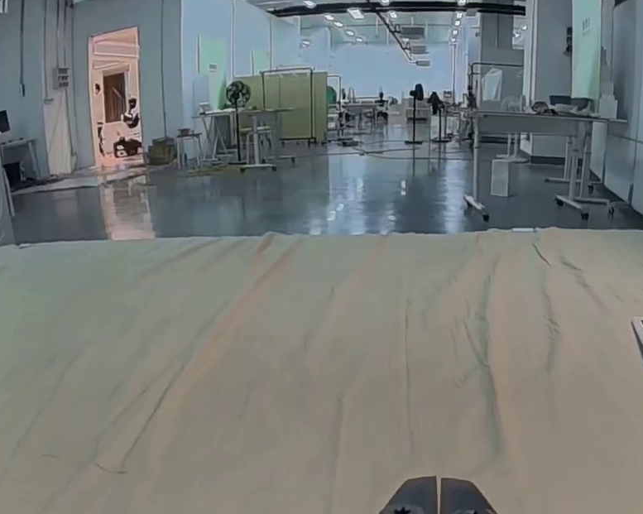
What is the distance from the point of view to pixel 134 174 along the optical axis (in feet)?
21.30

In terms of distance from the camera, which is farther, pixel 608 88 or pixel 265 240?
pixel 608 88

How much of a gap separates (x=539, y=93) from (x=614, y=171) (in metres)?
2.21

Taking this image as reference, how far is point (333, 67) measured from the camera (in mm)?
7022

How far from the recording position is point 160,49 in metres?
6.73

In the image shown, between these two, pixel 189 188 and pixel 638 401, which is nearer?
pixel 638 401

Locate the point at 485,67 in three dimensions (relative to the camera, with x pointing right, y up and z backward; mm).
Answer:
(2292, 2851, -6307)

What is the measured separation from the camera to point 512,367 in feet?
1.63

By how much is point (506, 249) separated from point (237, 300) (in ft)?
1.74

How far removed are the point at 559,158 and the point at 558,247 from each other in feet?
16.48

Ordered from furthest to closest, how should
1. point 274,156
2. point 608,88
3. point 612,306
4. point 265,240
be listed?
point 274,156, point 608,88, point 265,240, point 612,306

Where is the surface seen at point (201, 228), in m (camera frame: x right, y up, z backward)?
(-0.912, 0.219, -3.526)

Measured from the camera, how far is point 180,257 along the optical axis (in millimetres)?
998

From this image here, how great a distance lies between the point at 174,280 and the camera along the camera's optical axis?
870 millimetres

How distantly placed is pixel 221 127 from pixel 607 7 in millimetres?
5300

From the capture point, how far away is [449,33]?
645.2cm

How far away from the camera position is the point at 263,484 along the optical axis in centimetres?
37.2

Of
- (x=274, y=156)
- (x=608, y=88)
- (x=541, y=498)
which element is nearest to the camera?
(x=541, y=498)

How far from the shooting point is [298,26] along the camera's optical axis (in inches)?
274.60

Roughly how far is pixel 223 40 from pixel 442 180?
4.94 m

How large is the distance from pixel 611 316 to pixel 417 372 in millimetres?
313

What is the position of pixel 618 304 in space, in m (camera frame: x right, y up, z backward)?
(0.442, -0.069, -0.603)

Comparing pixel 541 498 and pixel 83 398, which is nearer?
pixel 541 498
